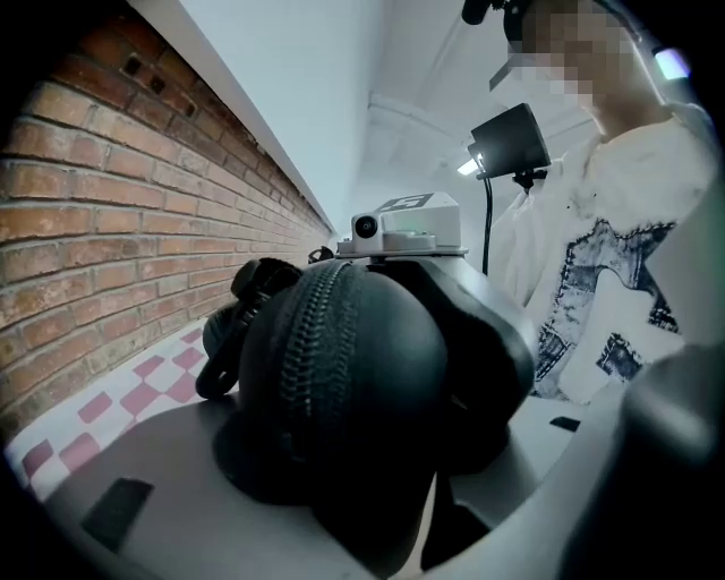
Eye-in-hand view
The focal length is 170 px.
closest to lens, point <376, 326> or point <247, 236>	Point <376, 326>.
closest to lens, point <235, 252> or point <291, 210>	Point <235, 252>.
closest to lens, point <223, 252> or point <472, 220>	Point <223, 252>.
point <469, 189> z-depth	220.9 centimeters.
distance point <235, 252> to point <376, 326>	81.7 centimeters.
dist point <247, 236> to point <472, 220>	301.6 centimeters.
